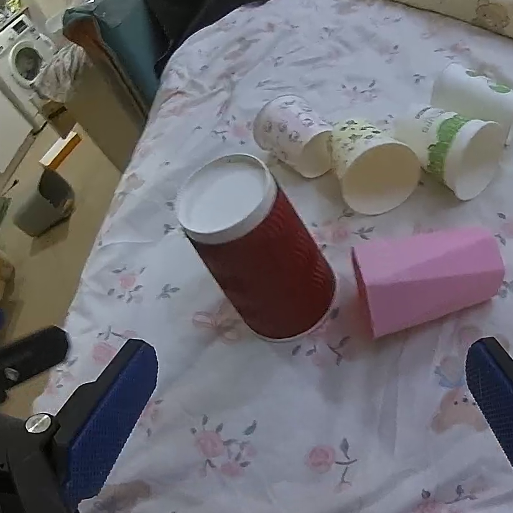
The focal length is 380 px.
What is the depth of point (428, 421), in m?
0.211
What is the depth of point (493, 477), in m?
0.175
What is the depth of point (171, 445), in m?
0.240
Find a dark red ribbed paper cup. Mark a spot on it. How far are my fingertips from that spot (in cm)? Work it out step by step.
Where the fingertips would meet: pixel (314, 339), depth ≈ 12.9 cm
Dark red ribbed paper cup: pixel (238, 220), depth ≈ 19.6 cm
Forward = object depth - fingertip depth = 19.6 - 12.9 = 6.7 cm
Right of the fingertips ≈ -3.8 cm
Down from the fingertips ≈ -4.4 cm
Total distance = sqrt(forward^2 + right^2 + down^2) = sqrt(6.7^2 + (-3.8)^2 + (-4.4)^2) = 8.9 cm
